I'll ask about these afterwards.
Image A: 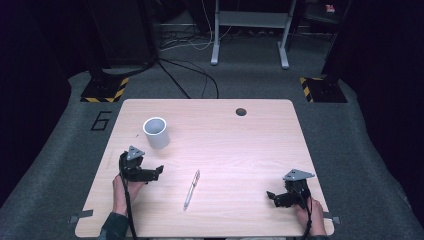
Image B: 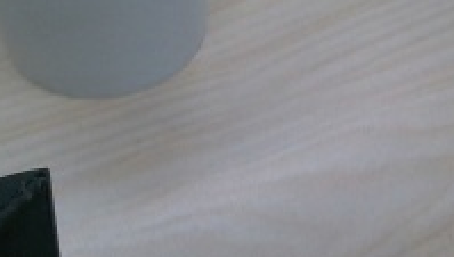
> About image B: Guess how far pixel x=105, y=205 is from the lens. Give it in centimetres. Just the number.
16.1
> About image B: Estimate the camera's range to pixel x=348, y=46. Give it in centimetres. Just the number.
20.5
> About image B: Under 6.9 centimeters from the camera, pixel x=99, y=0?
nope
